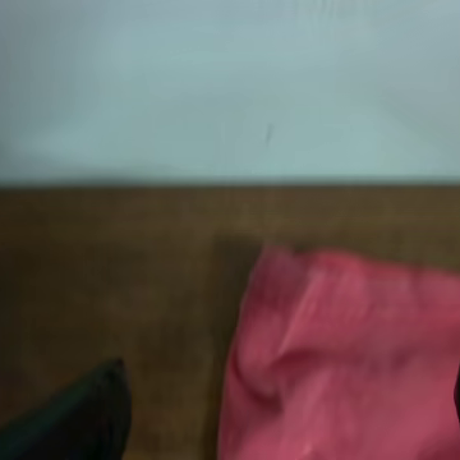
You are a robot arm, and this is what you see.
What's the distance between the gripper's fingertips and the cloth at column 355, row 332? (in cm) Round it. Say it as you would aloud.
Answer: Nine centimetres
